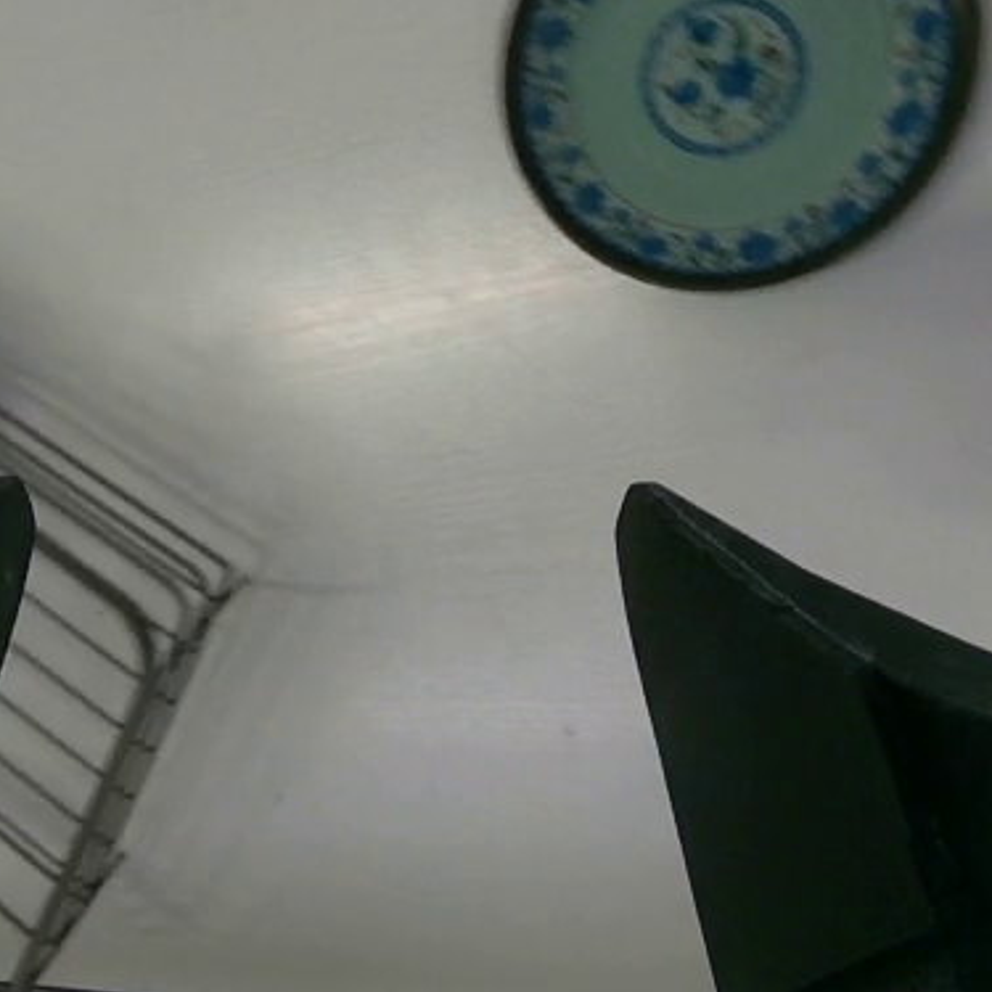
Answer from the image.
1. Should the dish rack at (128, 591) go left or right if it is to be horizontally centred in this photo?
Right.
2. Is the plate at (744, 46) to the right of the fingers?
Yes.
3. Direction in the image for moving the dish rack at (128, 591) to the plate at (744, 46)? Answer up or down.
Up.
